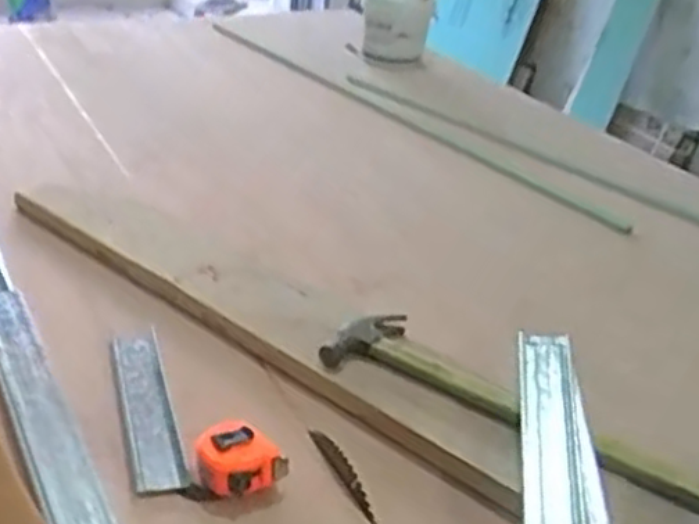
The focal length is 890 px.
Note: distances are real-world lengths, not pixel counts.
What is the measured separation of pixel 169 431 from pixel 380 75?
1.068 metres

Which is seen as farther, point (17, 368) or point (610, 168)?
point (610, 168)

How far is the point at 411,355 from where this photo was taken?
2.919 ft

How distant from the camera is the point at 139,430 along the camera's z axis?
79.2cm

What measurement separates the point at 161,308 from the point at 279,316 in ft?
0.451

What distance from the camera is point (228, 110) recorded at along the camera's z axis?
5.279ft

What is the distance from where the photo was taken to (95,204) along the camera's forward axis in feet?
3.792

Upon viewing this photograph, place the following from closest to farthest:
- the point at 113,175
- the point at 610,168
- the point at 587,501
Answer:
the point at 587,501 < the point at 113,175 < the point at 610,168

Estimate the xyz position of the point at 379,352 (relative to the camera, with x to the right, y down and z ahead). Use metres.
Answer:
(0.029, 0.090, 0.883)

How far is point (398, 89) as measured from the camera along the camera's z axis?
5.386ft

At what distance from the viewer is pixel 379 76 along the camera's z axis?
170.2 centimetres

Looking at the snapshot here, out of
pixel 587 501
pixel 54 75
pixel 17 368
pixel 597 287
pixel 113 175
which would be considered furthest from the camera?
pixel 54 75

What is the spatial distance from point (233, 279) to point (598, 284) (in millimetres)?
463

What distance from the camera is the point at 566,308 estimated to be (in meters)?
1.137

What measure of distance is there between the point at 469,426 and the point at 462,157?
715 millimetres

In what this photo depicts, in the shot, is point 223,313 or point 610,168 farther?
point 610,168

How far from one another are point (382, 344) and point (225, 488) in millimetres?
237

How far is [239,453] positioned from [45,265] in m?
0.426

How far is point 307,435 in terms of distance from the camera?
0.811 metres

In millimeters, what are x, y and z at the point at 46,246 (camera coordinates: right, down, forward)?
(-376, -20, 1071)

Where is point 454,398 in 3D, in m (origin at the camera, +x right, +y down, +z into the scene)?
(0.098, 0.129, 0.845)

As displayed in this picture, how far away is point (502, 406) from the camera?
82.5cm

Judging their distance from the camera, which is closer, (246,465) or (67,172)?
(246,465)
